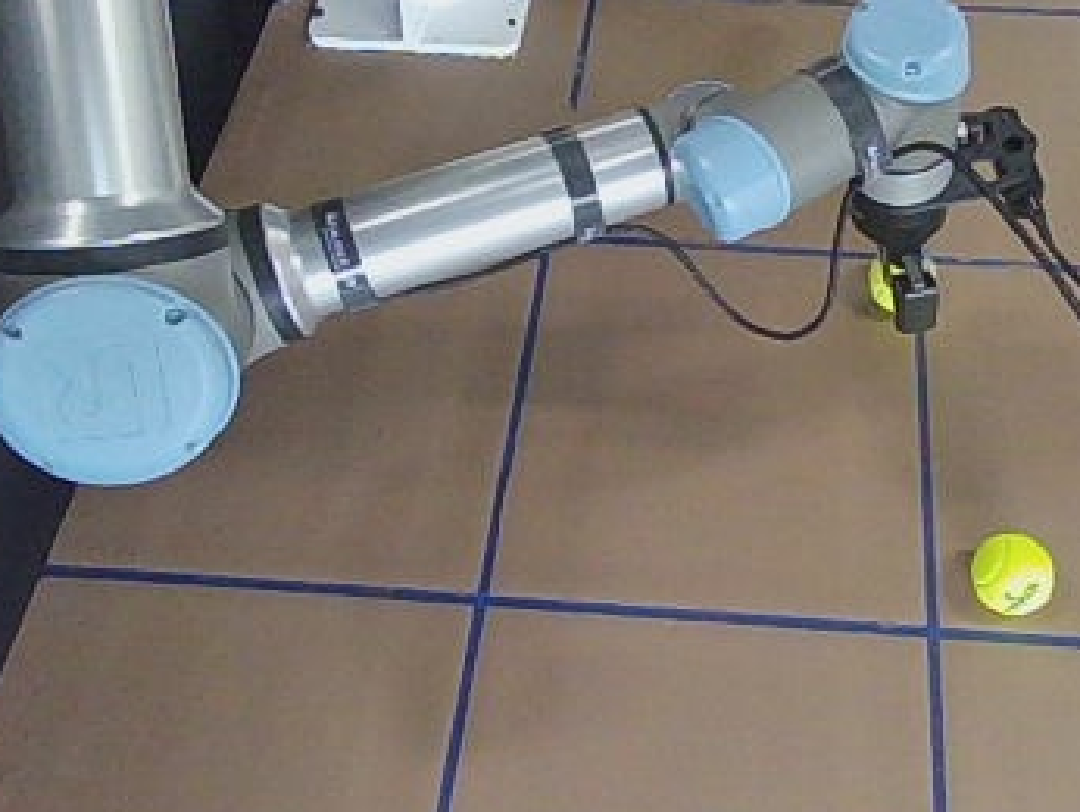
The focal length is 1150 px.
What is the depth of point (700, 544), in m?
1.053
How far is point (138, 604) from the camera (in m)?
1.021
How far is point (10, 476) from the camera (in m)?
1.141
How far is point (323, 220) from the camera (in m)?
0.758
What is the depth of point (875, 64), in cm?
68.6
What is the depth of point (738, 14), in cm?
145.4
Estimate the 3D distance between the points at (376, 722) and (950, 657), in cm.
49.0
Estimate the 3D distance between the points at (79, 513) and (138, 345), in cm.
59.7
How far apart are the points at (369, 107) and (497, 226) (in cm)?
65.4
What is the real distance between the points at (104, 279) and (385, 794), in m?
0.553
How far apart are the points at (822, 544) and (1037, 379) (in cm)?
28.4
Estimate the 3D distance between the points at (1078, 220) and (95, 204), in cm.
100.4
